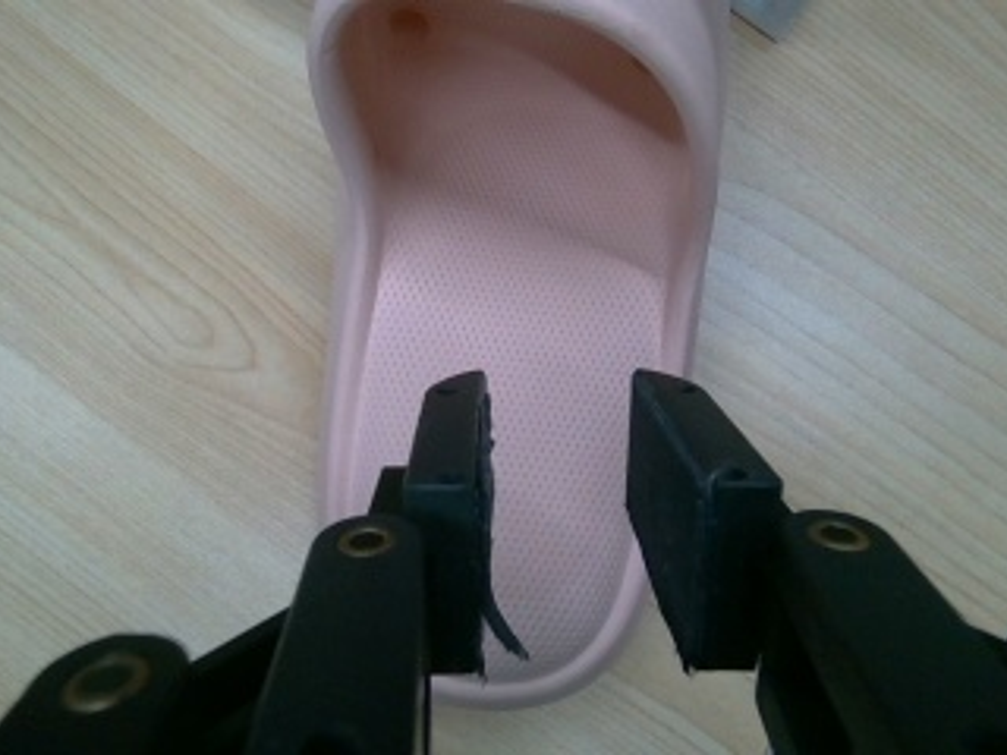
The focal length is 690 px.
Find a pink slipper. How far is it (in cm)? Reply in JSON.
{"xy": [520, 114], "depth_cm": 17.1}
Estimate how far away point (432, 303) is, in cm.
16.3
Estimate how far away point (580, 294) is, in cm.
16.5
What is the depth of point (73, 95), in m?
0.197
